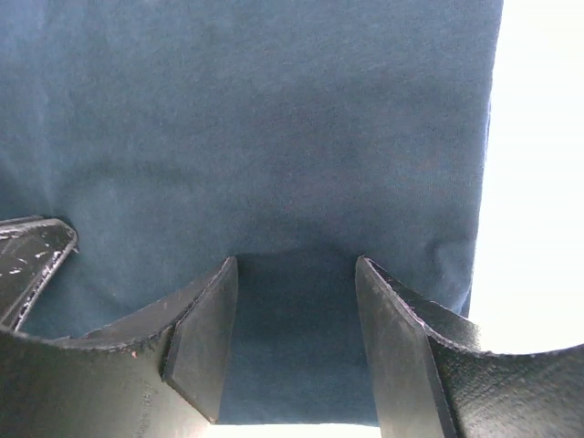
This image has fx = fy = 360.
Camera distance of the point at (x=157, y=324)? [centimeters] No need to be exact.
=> 8 cm
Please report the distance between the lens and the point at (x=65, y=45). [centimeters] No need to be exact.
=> 13 cm
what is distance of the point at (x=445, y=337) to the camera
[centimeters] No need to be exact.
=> 7 cm
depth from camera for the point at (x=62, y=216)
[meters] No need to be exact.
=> 0.15 m
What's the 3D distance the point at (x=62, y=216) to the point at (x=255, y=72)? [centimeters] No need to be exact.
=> 10 cm
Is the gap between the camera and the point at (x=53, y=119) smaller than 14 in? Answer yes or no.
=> yes
